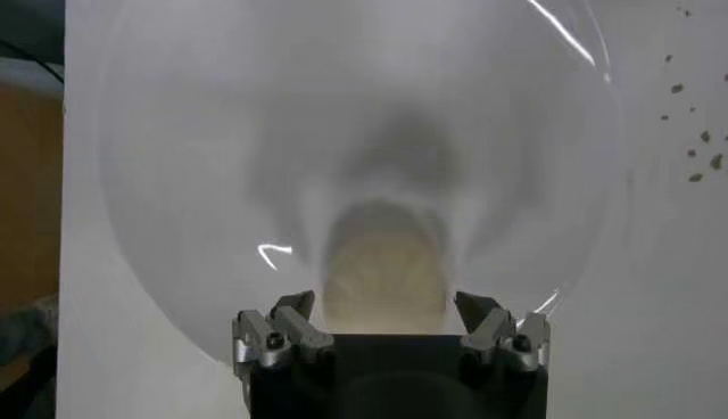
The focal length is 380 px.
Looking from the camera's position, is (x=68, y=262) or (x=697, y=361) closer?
(x=68, y=262)

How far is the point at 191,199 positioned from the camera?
245mm

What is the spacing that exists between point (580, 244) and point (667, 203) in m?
0.073

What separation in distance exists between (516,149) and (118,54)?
251 mm

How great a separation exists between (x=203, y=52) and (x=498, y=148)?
198 mm

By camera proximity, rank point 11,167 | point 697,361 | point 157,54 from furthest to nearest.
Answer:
1. point 11,167
2. point 697,361
3. point 157,54

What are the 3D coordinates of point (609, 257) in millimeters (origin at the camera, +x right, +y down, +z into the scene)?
(172, 31, 267)

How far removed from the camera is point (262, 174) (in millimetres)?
248

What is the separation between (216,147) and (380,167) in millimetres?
107

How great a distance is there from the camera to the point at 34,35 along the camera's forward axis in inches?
28.64

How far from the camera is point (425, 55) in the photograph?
244mm

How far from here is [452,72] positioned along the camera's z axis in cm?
24.6

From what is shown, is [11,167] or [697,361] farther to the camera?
[11,167]

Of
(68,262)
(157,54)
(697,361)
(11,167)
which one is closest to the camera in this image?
(157,54)

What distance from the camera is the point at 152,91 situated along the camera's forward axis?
0.227m

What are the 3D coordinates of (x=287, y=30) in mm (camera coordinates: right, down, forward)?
(-51, -116, 237)

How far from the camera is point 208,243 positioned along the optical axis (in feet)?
0.817

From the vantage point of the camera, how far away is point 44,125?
36.08 inches

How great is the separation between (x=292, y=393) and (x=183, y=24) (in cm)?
21.6

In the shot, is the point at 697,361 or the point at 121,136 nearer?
the point at 121,136

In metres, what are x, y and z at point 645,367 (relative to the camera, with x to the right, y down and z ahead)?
(0.204, 0.112, 0.274)

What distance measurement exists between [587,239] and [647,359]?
0.352ft

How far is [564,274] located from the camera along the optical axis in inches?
10.15
